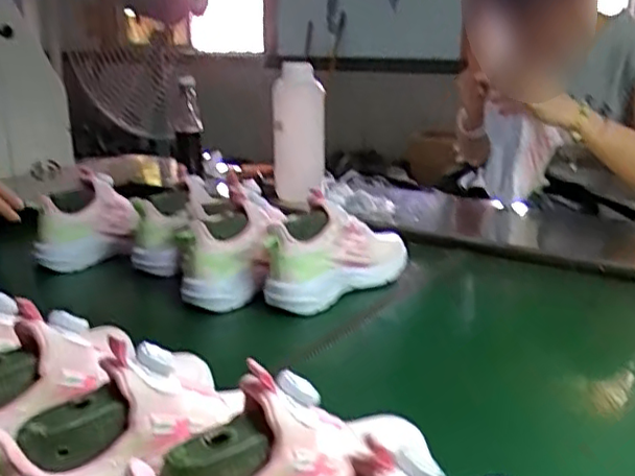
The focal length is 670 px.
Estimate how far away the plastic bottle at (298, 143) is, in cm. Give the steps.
Edges: (298, 61), (298, 206)
True span parallel to the image plane ≈ 27.1 cm
Span in pixels = 206 − 61 = 145 px
Depth = focal length × true span / span in pixels = 670 × 27.1 / 145 = 125.2 cm
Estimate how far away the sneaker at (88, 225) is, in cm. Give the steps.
Edges: (37, 220), (139, 220)
True span parallel to the image plane ≈ 16.2 cm
Span in pixels = 139 − 37 = 102 px
Depth = focal length × true span / span in pixels = 670 × 16.2 / 102 = 106.4 cm
